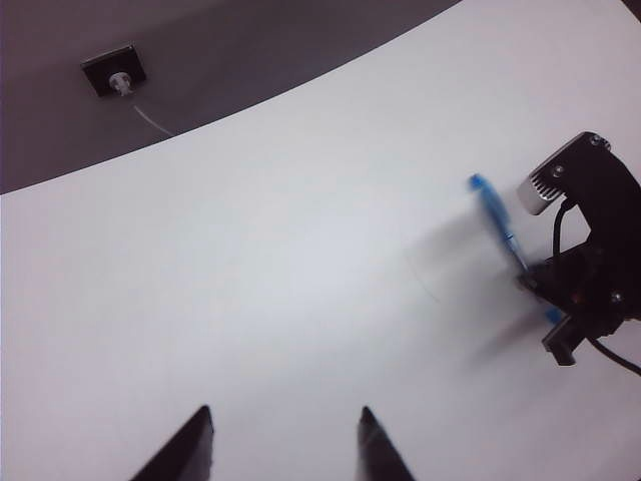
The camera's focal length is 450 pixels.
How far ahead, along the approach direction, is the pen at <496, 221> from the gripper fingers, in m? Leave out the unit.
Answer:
0.305
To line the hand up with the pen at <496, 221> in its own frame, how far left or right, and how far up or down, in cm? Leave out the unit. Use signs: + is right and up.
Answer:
(+15.7, -10.4)
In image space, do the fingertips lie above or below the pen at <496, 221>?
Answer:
below
